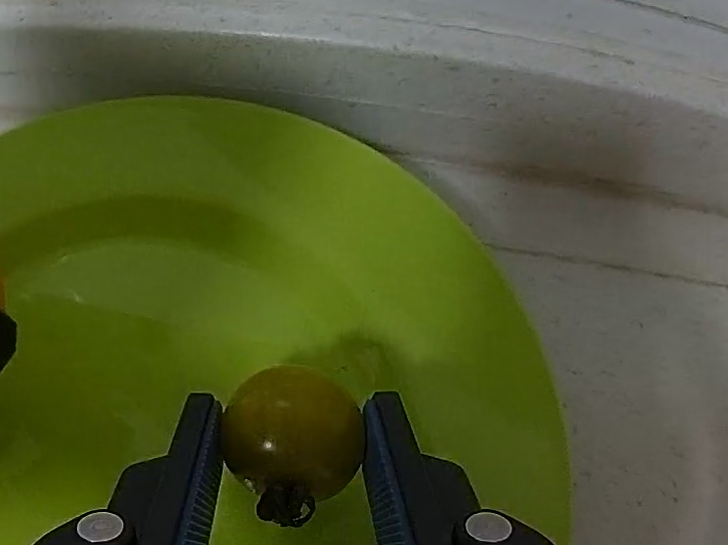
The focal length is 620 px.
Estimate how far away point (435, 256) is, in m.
0.155
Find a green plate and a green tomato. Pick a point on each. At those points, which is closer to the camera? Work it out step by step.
Green plate: at (494, 278), depth: about 14.9 cm
Green tomato: at (294, 445), depth: about 10.9 cm
Compare the depths: 10.9 < 14.9
Closer to the camera: green tomato
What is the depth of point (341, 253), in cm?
16.2
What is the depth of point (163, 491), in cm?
8.6
